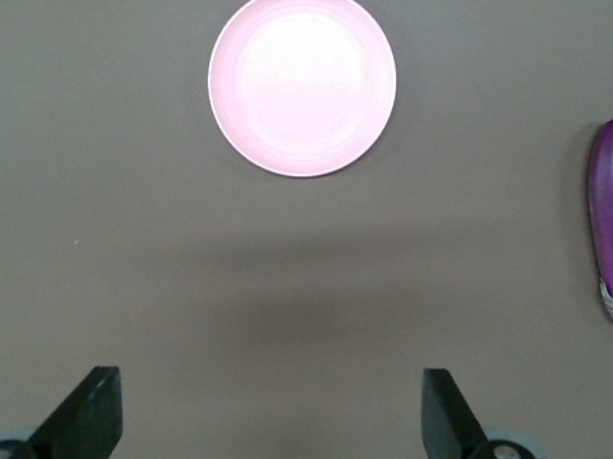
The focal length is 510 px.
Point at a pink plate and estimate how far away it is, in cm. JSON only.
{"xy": [303, 62], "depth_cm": 54.0}
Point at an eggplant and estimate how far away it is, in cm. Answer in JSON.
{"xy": [609, 171], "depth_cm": 52.8}
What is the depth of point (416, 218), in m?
0.564
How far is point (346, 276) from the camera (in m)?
0.569
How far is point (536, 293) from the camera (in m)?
0.570
